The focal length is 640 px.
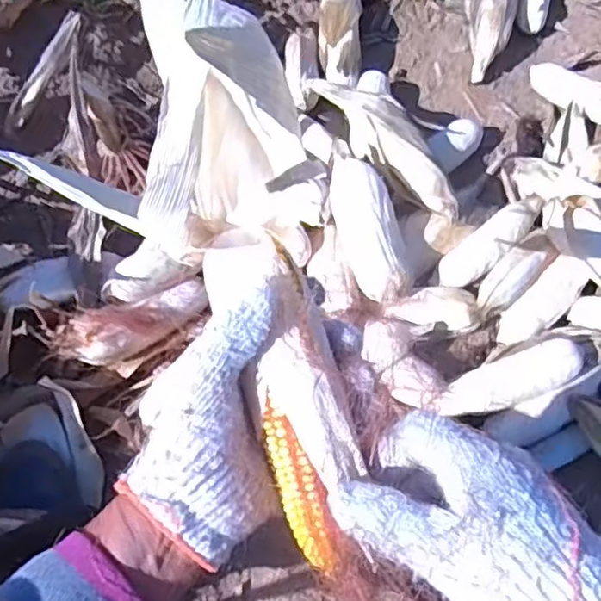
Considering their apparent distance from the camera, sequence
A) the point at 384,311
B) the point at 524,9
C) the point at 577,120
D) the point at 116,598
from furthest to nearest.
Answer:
the point at 524,9, the point at 577,120, the point at 384,311, the point at 116,598

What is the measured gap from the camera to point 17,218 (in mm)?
903

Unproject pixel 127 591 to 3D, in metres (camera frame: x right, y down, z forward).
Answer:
(-0.077, 0.129, 0.284)

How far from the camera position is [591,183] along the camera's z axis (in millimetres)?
901

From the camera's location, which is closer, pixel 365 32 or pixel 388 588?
pixel 388 588

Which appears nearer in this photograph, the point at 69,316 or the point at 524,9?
the point at 69,316

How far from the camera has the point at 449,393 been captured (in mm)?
755

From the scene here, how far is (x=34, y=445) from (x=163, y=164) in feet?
2.009

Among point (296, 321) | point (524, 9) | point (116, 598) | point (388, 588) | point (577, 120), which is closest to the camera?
point (116, 598)

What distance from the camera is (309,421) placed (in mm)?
311

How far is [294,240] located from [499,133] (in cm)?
43.9

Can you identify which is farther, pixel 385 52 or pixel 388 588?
pixel 385 52

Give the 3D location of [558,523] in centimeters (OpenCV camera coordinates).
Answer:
(10.6, 9.2, 26.4)

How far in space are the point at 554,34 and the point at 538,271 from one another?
0.523 m

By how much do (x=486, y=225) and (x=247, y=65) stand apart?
2.363 feet

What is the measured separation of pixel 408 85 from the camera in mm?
1064

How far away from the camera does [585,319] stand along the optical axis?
2.738 feet

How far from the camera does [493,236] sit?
85.5cm

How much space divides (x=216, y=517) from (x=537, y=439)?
566 mm

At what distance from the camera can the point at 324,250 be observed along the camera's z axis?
0.834 m

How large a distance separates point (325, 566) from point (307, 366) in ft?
0.313

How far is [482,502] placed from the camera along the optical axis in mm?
269

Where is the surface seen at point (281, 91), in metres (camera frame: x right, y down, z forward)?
(-0.006, -0.069, 0.212)
